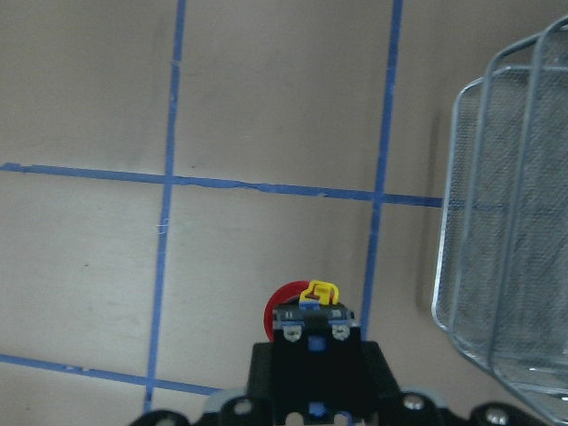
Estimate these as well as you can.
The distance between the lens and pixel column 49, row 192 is 20.3 inches.
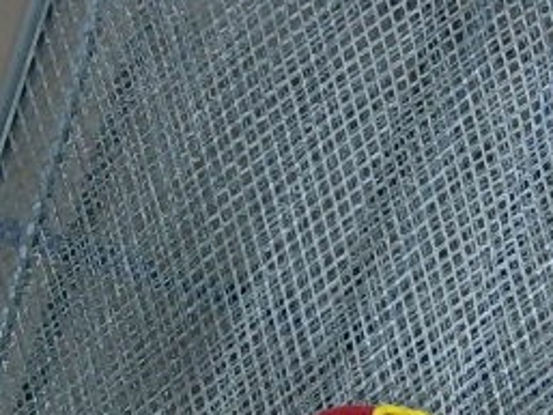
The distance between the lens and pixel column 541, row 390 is 14.6 inches.
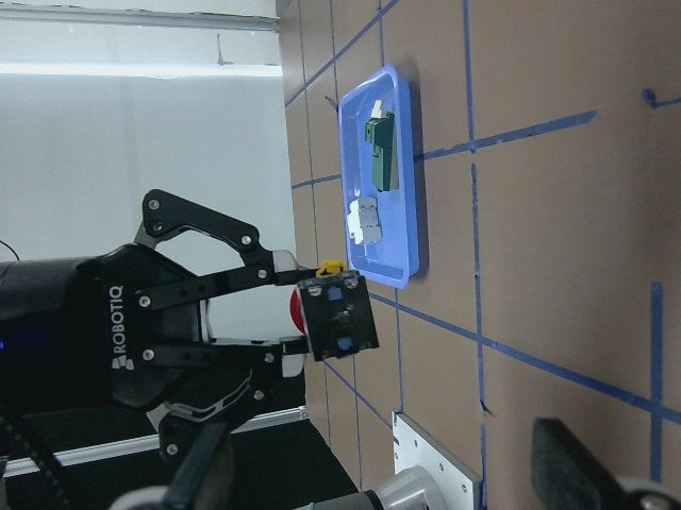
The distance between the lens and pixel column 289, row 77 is 54.0 inches.
